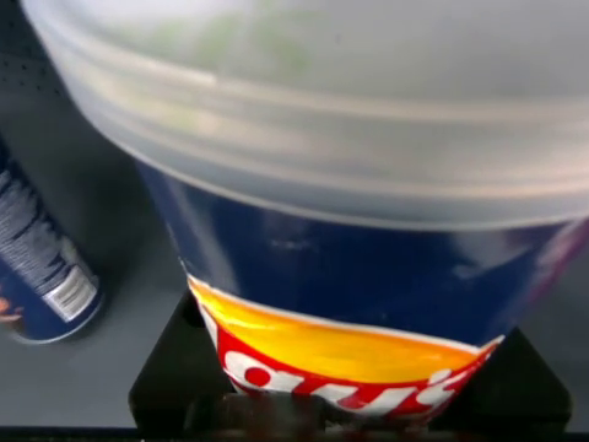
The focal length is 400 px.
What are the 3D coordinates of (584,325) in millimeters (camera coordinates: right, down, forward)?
(190, 69, 263)

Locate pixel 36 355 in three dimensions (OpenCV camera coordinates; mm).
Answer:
(-173, 90, 265)

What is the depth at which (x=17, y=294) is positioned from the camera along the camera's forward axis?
0.196 meters

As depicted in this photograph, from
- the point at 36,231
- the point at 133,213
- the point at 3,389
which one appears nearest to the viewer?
the point at 36,231

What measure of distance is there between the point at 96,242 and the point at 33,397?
4.52 inches

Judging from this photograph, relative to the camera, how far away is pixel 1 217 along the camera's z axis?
0.577ft

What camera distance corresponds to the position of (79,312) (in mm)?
223

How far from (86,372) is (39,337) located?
4.8 cm

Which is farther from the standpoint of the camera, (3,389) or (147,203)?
(147,203)

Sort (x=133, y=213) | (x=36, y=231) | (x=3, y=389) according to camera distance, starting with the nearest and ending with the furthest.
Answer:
1. (x=36, y=231)
2. (x=3, y=389)
3. (x=133, y=213)

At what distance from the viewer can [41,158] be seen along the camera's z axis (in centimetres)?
37.7

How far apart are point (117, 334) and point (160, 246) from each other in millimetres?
71

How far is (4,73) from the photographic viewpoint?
423 millimetres

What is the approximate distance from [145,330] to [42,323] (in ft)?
0.227

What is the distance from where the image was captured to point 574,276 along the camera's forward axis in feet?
0.933

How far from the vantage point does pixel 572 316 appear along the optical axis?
0.267 meters

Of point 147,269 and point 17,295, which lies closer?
point 17,295

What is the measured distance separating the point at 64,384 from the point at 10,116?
311 millimetres

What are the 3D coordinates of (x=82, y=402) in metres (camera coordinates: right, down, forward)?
(-0.131, 0.112, 0.245)

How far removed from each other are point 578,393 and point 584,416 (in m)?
0.013

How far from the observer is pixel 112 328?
272mm

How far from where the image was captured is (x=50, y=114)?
0.415m

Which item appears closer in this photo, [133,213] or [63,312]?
[63,312]
